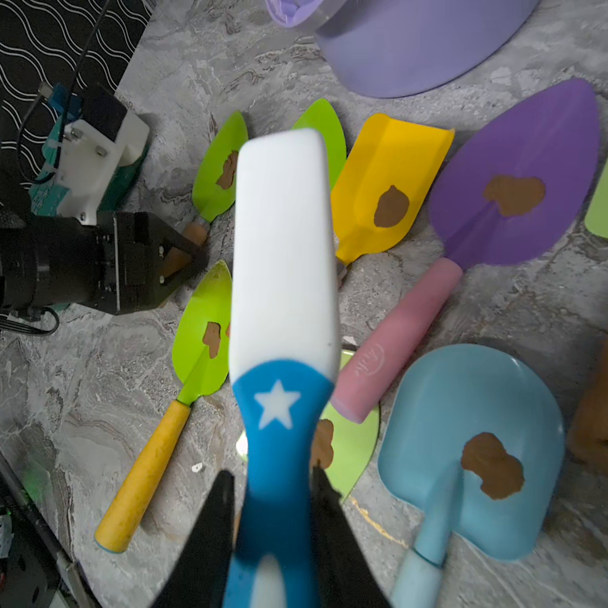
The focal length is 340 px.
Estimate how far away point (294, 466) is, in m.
0.07
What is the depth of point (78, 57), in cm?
57.5
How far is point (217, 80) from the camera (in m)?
0.41
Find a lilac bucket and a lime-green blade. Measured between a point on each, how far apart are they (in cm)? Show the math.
Lilac bucket: at (396, 47), depth: about 21.6 cm
Lime-green blade: at (214, 186), depth: about 34.5 cm
Offset across the image: about 14.5 cm
Depth offset = 34.5 - 21.6 = 12.9 cm
Total distance = sqrt(offset across the image^2 + depth offset^2) = sqrt(14.5^2 + 12.9^2) = 19.4 cm
